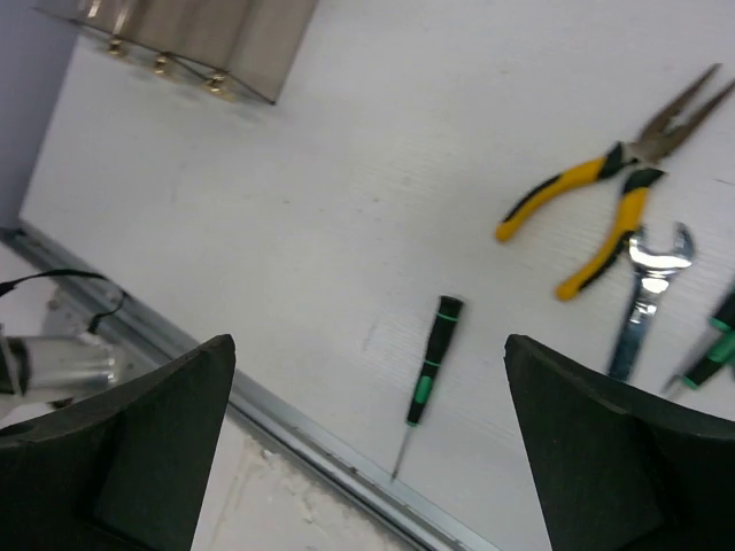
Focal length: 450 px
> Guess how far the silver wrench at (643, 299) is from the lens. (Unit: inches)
10.8 inches.
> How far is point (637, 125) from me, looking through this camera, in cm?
It's 28.6 centimetres away.
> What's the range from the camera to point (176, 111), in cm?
About 47.2 centimetres.
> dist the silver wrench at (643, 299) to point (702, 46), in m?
About 0.159 metres, straight-line.
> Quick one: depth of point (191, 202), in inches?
Roughly 17.7 inches.
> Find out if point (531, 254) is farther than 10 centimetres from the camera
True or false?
true
